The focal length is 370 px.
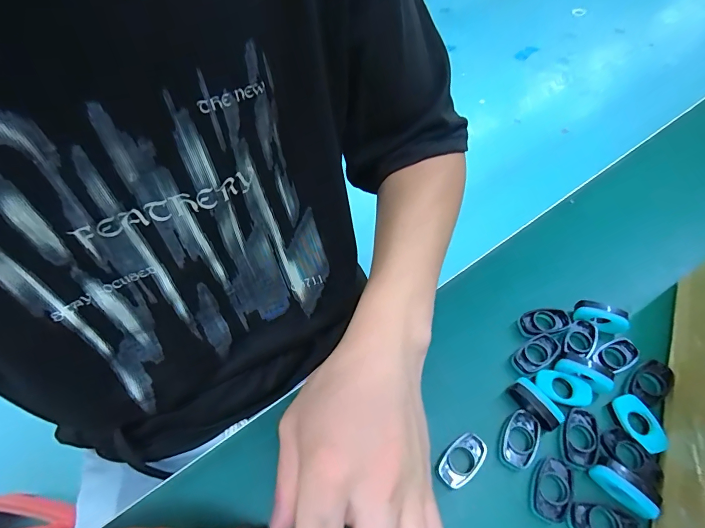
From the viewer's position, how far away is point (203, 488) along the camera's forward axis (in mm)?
220

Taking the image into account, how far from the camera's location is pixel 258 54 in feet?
0.66

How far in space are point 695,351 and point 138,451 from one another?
1.357 ft

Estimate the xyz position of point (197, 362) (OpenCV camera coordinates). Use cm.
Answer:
(-12.5, 8.0, 29.5)

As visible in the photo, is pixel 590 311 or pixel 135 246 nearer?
pixel 135 246

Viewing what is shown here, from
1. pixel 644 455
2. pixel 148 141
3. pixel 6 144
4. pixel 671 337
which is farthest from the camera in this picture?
pixel 671 337

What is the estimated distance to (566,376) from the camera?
0.780 ft

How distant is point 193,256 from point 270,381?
153mm

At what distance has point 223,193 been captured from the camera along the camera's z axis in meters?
0.23

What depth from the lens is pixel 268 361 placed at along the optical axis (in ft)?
1.10

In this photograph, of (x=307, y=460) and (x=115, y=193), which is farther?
(x=115, y=193)

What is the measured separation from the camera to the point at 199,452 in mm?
329

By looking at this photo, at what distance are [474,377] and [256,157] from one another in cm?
21.9

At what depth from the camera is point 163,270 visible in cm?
24.5

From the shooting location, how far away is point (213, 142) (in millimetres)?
209

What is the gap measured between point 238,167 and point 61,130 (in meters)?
0.09

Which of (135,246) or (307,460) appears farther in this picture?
(135,246)

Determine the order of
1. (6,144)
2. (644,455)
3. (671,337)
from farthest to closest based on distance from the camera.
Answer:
(671,337) > (644,455) > (6,144)

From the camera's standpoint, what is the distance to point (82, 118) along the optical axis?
171 millimetres

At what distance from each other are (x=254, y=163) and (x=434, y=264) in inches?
5.53

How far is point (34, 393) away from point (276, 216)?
21.1cm

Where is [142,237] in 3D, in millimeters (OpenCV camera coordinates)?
(-129, -16, 225)

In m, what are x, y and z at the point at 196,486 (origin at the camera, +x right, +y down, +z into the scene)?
(-0.094, 0.134, 0.221)
